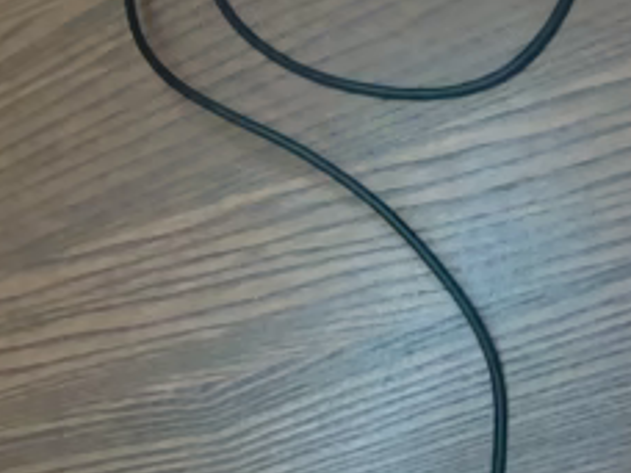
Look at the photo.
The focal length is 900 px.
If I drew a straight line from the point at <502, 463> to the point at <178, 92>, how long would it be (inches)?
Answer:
Just about 7.5 in.
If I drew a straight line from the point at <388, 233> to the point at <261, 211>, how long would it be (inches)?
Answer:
Just about 2.1 in.
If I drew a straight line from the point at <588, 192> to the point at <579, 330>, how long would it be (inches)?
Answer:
Just about 2.1 in.
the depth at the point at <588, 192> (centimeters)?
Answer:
Looks like 35.1 cm.
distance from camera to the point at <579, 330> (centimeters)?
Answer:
The camera is 34.3 cm from the point at <579, 330>.
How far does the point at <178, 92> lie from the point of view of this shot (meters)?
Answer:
Close to 0.367 m.
